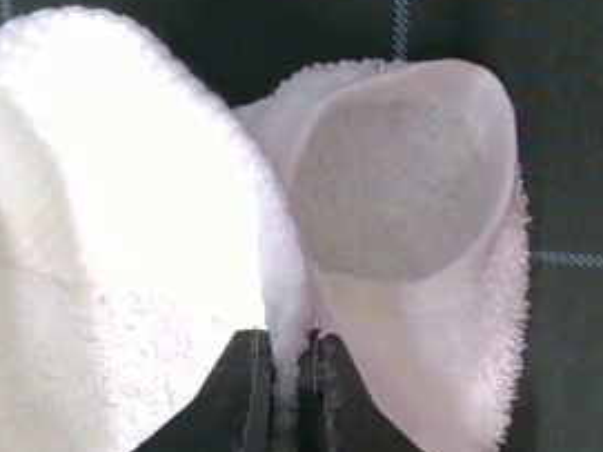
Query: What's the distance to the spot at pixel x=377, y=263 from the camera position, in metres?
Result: Somewhere near 0.211 metres.
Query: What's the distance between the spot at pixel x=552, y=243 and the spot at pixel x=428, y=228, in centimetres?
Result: Estimated: 2.9 centimetres.
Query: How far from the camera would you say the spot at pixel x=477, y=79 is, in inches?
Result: Somewhere near 7.7 inches.
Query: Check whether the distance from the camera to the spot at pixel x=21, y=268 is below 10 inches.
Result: Yes
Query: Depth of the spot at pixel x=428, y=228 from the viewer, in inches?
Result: Close to 8.2 inches.
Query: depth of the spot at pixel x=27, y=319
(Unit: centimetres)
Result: That's 20.1 centimetres.
